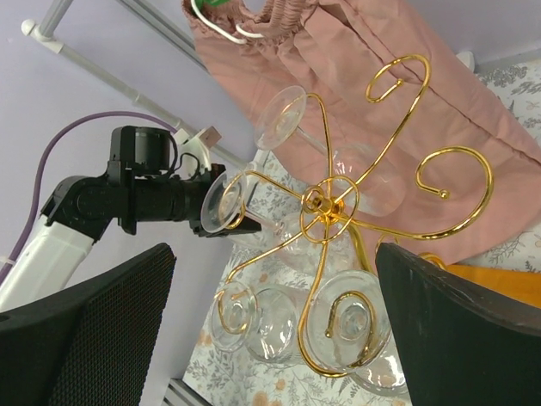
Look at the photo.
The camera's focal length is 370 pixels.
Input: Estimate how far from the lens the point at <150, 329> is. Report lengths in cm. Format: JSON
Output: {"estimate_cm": 12.5}
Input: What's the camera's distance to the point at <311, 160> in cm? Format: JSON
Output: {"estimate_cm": 68.4}
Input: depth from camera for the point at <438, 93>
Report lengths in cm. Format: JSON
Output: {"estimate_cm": 34.5}
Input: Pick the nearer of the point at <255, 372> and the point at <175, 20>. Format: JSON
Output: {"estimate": "point at <255, 372>"}
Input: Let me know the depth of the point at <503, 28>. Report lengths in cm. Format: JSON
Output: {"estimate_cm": 57.2}
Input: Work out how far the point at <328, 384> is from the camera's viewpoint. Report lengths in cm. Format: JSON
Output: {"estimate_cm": 57.4}
